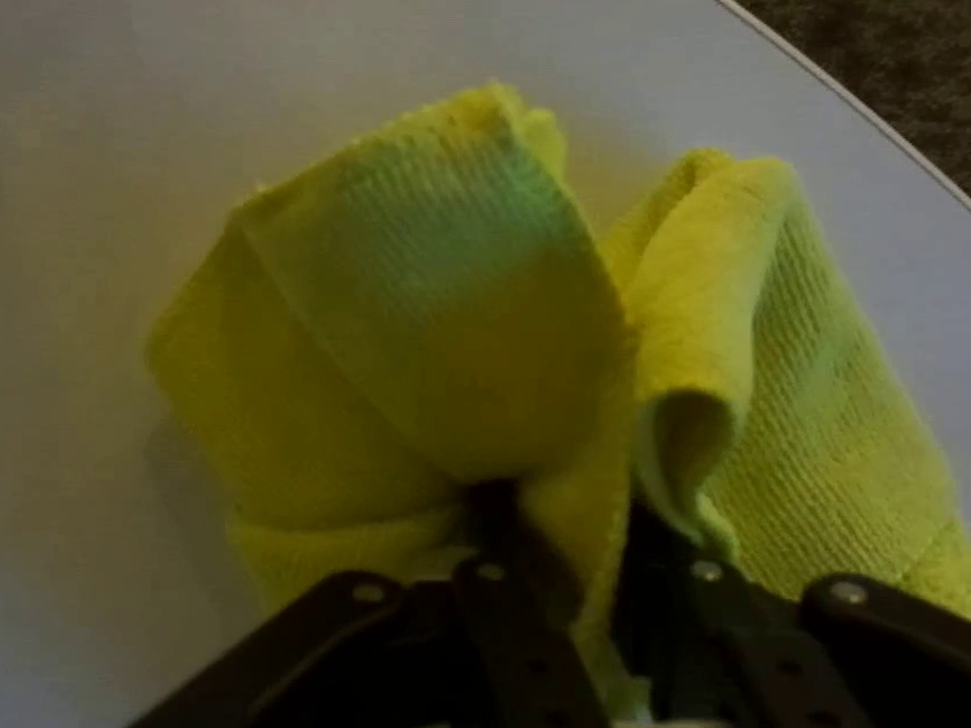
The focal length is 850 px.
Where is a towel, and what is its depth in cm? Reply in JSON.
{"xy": [418, 347], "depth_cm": 14.1}
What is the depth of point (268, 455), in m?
0.16
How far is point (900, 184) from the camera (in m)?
0.19
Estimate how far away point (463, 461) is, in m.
0.15
